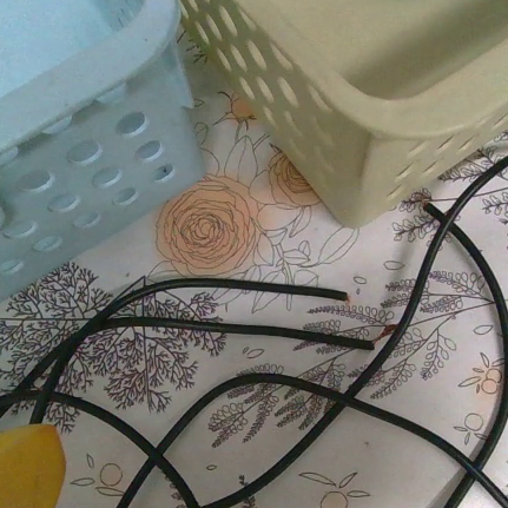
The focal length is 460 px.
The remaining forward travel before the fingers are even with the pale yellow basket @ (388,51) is 13 centimeters.
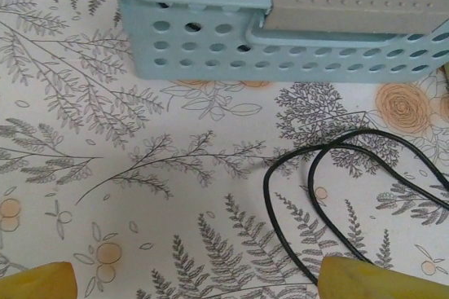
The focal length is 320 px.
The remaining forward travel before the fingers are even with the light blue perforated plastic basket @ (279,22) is 7 centimeters.
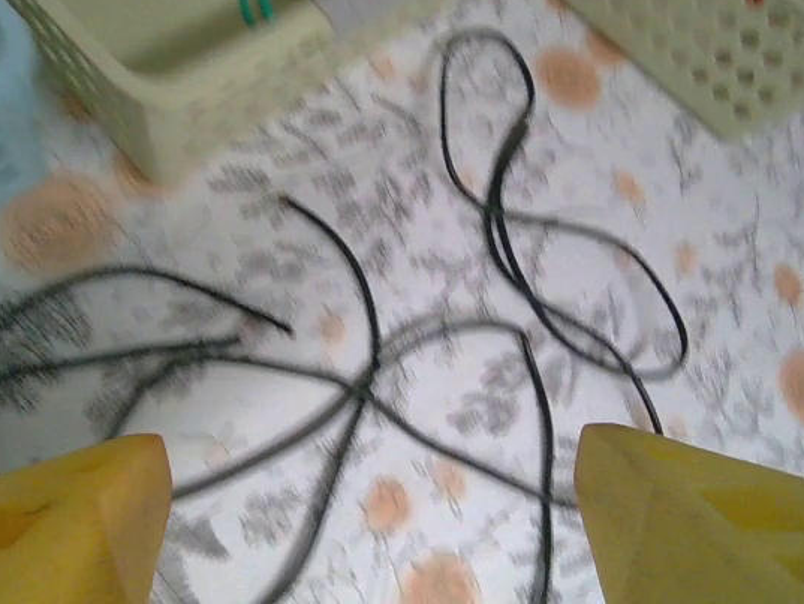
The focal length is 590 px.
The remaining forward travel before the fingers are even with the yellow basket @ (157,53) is 19 centimeters.
